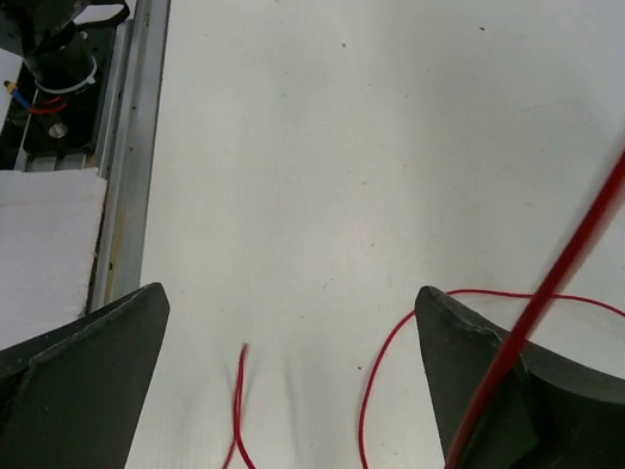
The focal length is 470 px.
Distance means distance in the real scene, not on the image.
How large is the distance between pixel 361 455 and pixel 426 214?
0.212 metres

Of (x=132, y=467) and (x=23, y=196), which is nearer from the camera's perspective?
(x=132, y=467)

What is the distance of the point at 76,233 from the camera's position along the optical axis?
0.420m

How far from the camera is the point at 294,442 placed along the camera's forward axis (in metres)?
0.326

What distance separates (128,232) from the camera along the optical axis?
0.423 m

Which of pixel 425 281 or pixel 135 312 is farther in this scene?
pixel 425 281

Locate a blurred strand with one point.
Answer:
[596,227]

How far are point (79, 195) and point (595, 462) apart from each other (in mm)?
466

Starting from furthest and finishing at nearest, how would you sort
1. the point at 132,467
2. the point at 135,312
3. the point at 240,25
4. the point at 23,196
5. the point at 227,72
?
1. the point at 240,25
2. the point at 227,72
3. the point at 23,196
4. the point at 132,467
5. the point at 135,312

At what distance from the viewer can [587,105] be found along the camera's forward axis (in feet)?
1.605

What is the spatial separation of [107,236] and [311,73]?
0.278 m

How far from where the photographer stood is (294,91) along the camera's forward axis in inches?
20.05

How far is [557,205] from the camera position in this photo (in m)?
0.426

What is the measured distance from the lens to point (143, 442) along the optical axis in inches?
12.89

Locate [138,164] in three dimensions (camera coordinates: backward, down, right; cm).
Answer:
(-46.5, -7.0, -17.3)

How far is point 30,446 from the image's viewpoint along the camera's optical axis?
76 mm

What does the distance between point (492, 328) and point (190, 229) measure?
348mm

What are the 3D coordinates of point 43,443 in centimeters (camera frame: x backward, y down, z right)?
(-8.0, 3.6, -4.7)
